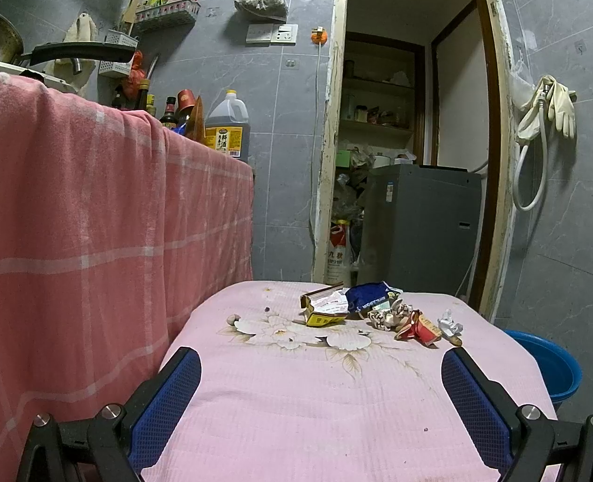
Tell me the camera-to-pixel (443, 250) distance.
129.9 centimetres
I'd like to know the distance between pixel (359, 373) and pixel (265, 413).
10.1 centimetres
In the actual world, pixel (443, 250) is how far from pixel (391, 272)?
29.8 centimetres
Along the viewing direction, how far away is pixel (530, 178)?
84.0 centimetres
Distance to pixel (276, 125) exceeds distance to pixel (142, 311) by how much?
60.9 centimetres
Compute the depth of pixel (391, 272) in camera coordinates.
131.4 centimetres
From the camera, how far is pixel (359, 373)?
25.0 centimetres
